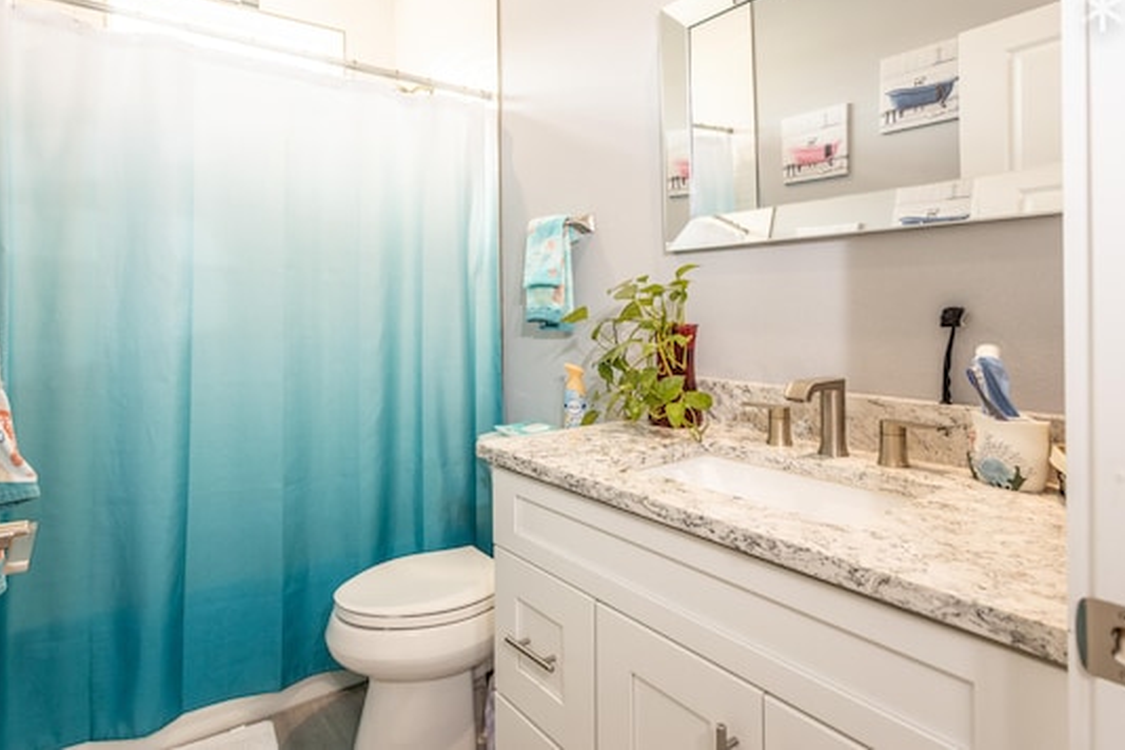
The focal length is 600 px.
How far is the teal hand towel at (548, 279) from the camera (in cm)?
171.7
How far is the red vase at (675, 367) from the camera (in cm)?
132.7
